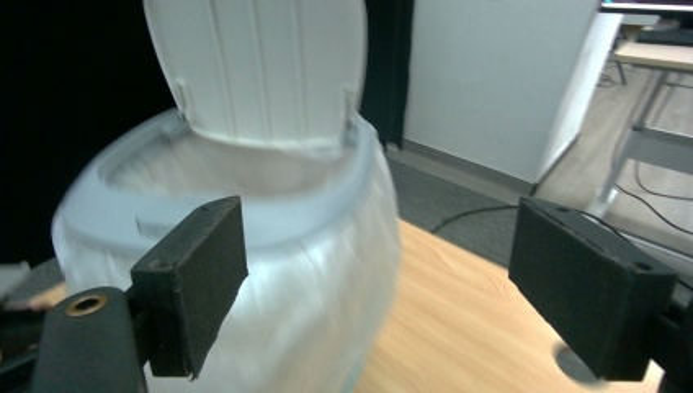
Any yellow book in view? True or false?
false
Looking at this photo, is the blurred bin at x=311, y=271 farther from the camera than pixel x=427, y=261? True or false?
false
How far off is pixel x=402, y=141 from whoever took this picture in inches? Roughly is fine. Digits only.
81
